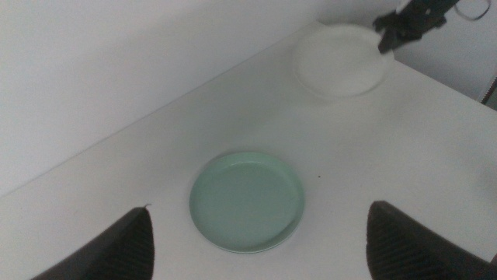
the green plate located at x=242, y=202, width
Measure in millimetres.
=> 185mm
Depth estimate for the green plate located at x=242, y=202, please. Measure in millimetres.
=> 578mm
